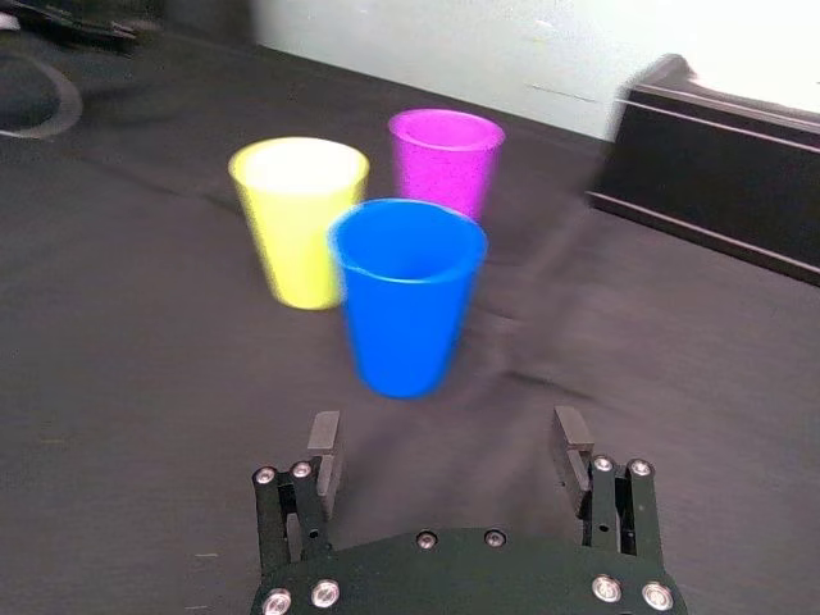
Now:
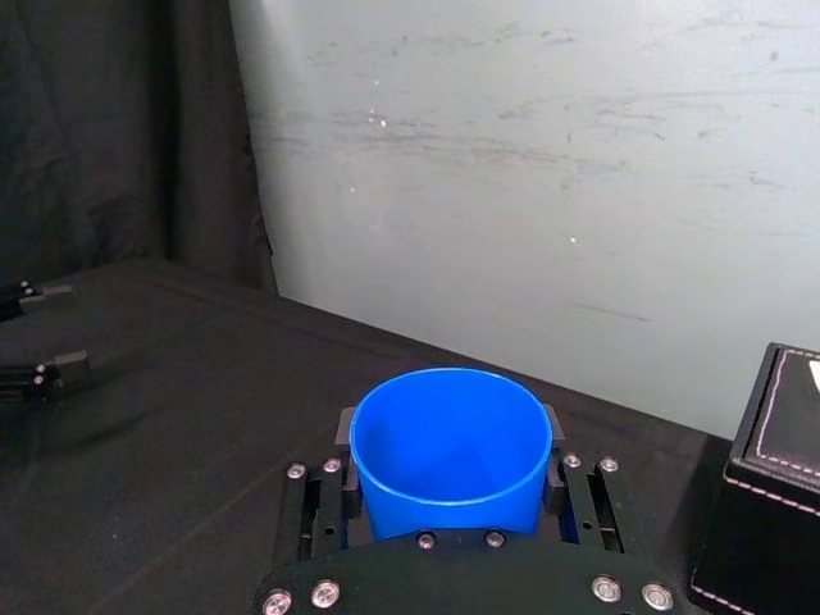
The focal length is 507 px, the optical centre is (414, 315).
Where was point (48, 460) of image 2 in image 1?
[117, 129]
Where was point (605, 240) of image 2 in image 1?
[572, 23]
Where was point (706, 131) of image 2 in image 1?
out of view
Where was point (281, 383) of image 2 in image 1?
[296, 101]
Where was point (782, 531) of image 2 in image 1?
[647, 131]
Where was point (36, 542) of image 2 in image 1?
[135, 165]
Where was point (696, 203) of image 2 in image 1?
out of view
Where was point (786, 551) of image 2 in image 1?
[647, 147]
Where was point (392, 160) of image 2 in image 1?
out of view
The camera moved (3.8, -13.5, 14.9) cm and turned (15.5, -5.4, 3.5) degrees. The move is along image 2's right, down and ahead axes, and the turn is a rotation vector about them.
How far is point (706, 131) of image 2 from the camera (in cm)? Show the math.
Match in image 1: out of view, so can't triangulate
Estimated depth ≈ 51.7 cm
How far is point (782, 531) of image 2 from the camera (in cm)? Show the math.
Match in image 1: (647, 131)
Lens distortion: small
With the camera's turn undone = (647, 131) rotated by (-15.5, 5.4, -3.5) degrees = (683, 256)
Parallax in y = 256 - 531 = -275 px
Pixels from centre = 256 - 315 = -59 px
Depth = (focal length × move down - pixels from centre × move ahead) / parallax = (507 × (-13.5) - (-59) × 14.9) / (-275) = (-6844.5 - (-879.1)) / (-275) = -5965.4 / (-275) = 21.7 cm
